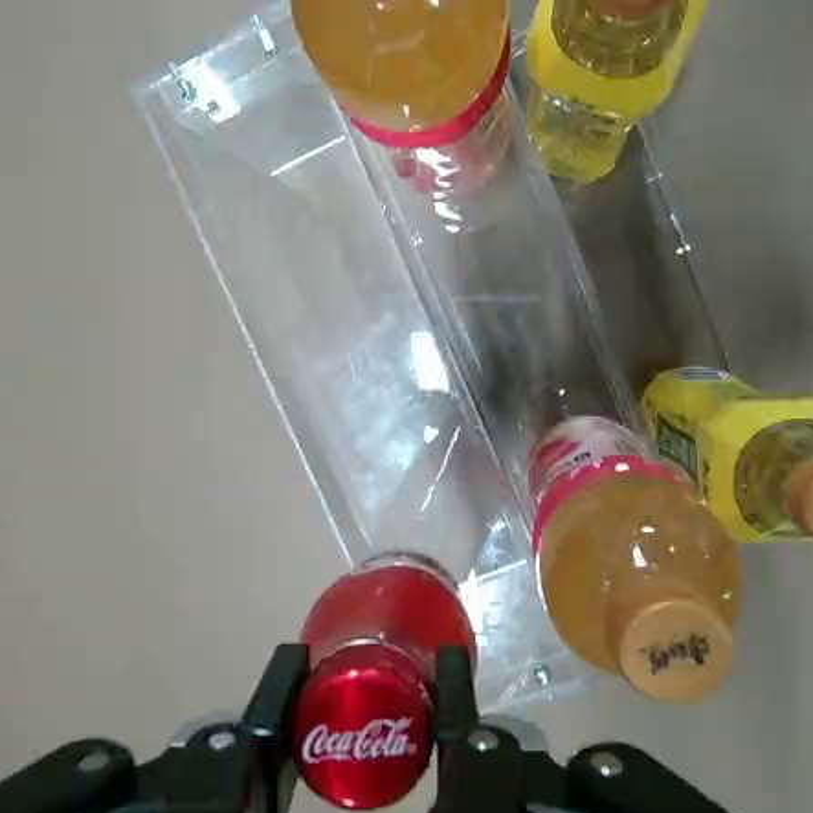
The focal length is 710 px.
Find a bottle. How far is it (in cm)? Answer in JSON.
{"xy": [779, 468], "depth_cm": 27.1}
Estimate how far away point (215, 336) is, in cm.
49.0
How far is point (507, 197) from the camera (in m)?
0.45
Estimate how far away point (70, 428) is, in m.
0.52
